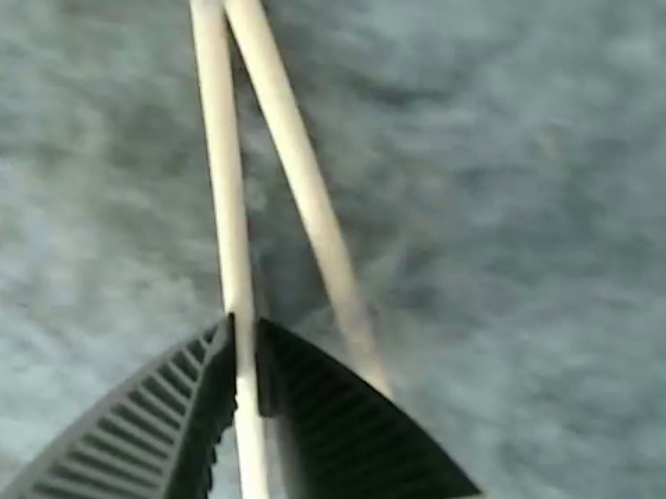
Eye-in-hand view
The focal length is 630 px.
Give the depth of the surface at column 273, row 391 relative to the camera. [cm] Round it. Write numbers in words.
Eleven centimetres

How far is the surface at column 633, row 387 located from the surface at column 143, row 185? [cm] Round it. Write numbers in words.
Ten centimetres

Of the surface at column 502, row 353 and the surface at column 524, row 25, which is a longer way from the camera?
The surface at column 502, row 353

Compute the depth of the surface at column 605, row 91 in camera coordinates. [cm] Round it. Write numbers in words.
Eleven centimetres

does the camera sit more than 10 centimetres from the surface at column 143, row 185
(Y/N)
Y

